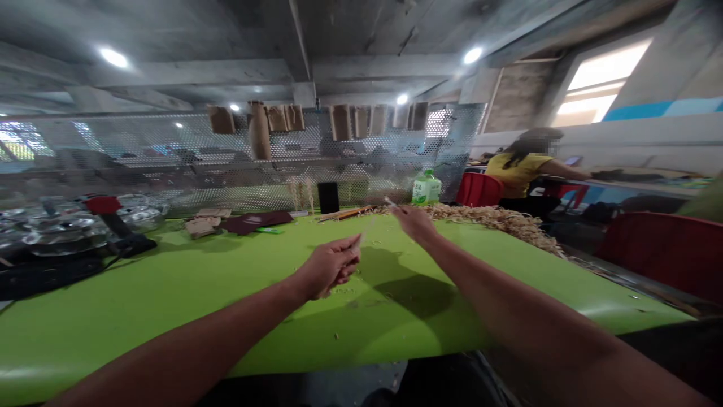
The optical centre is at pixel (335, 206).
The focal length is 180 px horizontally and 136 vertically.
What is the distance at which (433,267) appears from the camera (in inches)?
15.54

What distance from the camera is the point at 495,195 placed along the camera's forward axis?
1411mm

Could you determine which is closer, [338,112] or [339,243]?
[339,243]

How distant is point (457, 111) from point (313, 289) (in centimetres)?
89.4

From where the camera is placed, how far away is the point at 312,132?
5435 millimetres

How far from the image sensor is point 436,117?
67.4 cm

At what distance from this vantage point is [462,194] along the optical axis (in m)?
1.77

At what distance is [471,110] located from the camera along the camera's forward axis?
665mm

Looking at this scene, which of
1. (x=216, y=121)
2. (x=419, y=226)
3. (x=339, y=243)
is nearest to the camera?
(x=339, y=243)

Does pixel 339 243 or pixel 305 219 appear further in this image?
pixel 305 219

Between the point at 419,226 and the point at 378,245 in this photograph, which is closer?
the point at 419,226

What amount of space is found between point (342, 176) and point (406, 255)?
1218 millimetres

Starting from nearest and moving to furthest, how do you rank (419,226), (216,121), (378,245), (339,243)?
(339,243)
(419,226)
(378,245)
(216,121)

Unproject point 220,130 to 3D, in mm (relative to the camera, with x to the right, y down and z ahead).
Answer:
(-378, -330, 587)

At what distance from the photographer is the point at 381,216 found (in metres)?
0.70

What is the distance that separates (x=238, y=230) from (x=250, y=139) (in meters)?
0.41

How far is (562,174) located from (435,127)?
1412mm

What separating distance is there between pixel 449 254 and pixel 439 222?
359 millimetres

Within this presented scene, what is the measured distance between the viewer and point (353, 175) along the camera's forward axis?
5.080ft

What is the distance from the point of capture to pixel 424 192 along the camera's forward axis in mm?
715

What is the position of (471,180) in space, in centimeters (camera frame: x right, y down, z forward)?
(119.5, -30.2, 157.0)

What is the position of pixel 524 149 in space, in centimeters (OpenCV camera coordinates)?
(142.3, -57.3, 134.6)

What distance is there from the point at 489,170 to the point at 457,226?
55.95 inches
